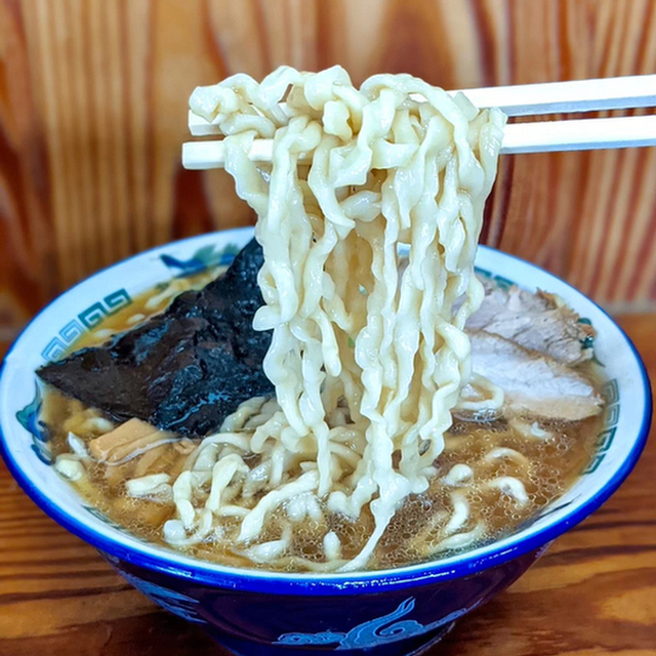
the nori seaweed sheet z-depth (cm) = 37
